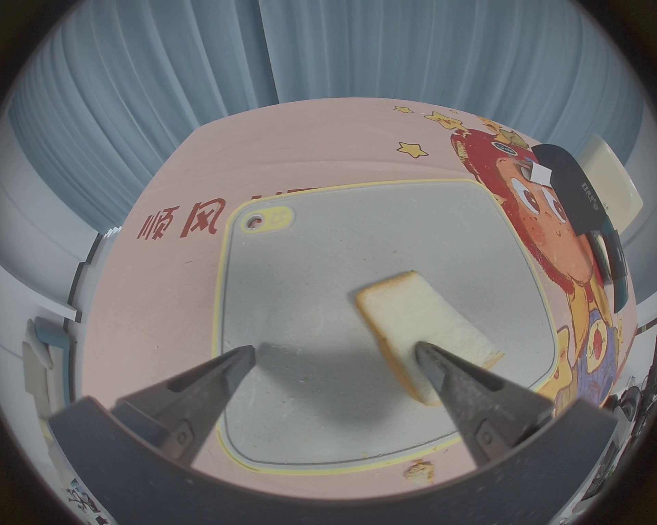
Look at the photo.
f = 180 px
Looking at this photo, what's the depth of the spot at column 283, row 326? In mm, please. Depth: 102 mm.
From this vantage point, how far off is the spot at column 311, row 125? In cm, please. The camera is 22.1 cm from the spot at column 311, row 125.
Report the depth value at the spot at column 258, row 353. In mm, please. The spot at column 258, row 353 sits about 96 mm away.
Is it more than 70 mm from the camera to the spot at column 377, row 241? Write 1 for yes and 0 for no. 1
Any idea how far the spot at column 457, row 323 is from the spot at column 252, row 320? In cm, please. About 12.5 cm apart.
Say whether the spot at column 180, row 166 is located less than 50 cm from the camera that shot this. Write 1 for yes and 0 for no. 1
